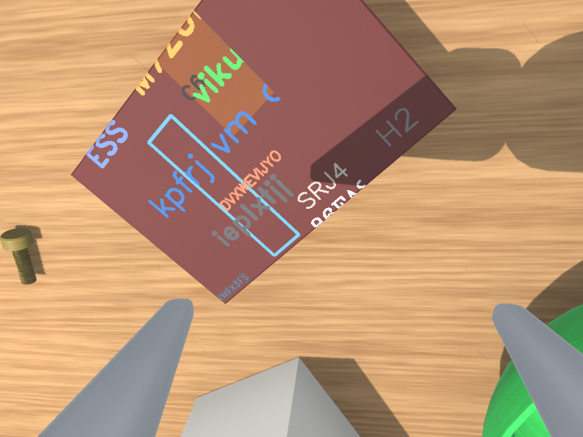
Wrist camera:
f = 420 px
### Calculate the distance from the bolt at (20,252) to the box at (258,131).
(1) 355 millimetres (2) 164 millimetres
(2) 164 millimetres

### What is the distance between the spot at (416,215) and the spot at (17,379), measured point to point?
(1) 106 millimetres (2) 211 millimetres (3) 150 millimetres (4) 297 millimetres
(4) 297 millimetres

### From where the camera is, is the bolt at (20,252) the more distant one compared to the box at (258,131)?
(1) Yes (2) No
(1) Yes

### Which sits in front relative to the camera, the spot at (202,353) or the spot at (329,133)?
(1) the spot at (202,353) (2) the spot at (329,133)
(2) the spot at (329,133)

### Let me check the distance from the spot at (412,317) to the spot at (414,335).
13 millimetres

### Under 100 millimetres from the camera, the spot at (414,335)?
(1) No (2) Yes
(1) No

### In three-dimensional space, how far apart are the spot at (202,353) and the spot at (353,206)?
(1) 291 millimetres (2) 138 millimetres
(2) 138 millimetres

### I need to know which of the spot at (416,215) and the spot at (17,379) is farther from the camera.
(1) the spot at (416,215) (2) the spot at (17,379)
(2) the spot at (17,379)

